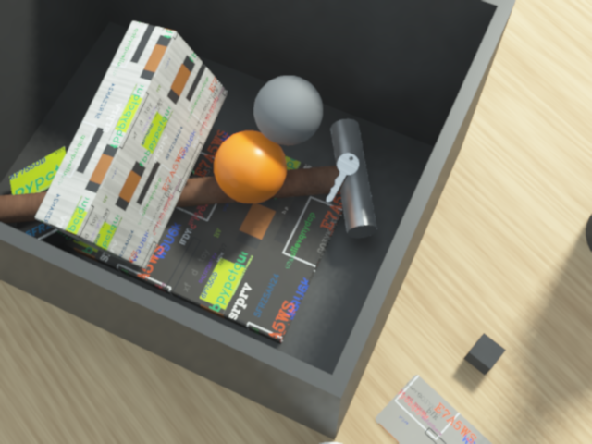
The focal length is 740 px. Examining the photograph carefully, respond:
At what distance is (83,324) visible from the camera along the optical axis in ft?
2.174

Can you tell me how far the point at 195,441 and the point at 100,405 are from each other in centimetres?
8.9

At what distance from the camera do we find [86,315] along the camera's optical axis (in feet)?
2.046

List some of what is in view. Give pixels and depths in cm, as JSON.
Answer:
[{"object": "block", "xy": [485, 354], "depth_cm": 61.5}, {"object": "key", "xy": [344, 170], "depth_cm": 65.8}]

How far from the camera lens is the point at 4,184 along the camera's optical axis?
0.715 m

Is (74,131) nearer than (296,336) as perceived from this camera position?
No

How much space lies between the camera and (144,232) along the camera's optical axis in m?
0.595

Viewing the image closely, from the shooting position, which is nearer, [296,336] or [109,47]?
[296,336]

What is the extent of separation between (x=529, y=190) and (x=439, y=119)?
11.3cm

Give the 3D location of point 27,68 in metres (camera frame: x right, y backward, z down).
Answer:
(-0.248, -0.684, -0.141)

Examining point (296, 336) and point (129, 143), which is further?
point (296, 336)

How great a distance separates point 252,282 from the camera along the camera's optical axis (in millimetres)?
654

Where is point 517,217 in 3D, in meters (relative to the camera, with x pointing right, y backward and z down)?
(0.206, -0.688, -0.004)

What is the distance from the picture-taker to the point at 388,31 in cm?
59.1

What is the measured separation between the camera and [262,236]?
0.671 m

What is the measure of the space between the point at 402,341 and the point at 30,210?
13.60 inches

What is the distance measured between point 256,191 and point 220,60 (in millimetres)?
205

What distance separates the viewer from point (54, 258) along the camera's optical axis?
0.452 m
